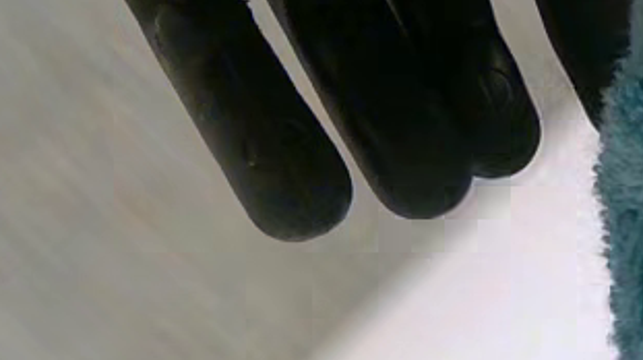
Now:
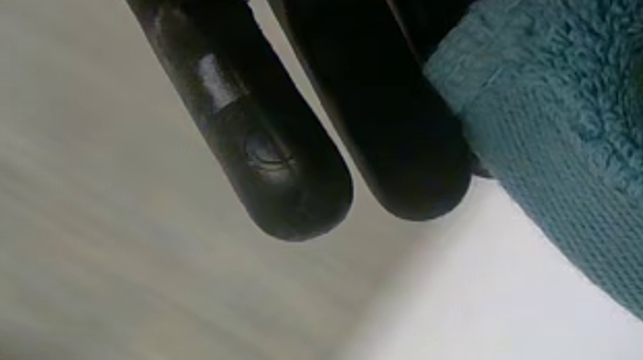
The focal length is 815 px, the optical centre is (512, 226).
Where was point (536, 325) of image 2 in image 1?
out of view
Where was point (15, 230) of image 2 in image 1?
out of view
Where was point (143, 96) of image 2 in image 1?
[11, 209]
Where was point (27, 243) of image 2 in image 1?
out of view
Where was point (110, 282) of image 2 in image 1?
out of view
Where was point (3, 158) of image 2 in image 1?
out of view
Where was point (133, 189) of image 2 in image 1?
out of view
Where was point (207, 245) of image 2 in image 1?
out of view
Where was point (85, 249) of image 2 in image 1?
out of view
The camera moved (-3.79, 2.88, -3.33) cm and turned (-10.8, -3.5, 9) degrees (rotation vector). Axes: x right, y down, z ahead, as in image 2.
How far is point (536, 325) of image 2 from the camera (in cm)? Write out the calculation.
Same point in image 1: out of view, so can't triangulate
Depth by eye ≈ 43.9 cm
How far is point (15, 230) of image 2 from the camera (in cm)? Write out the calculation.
Same point in image 1: out of view, so can't triangulate
Depth by eye ≈ 55.2 cm
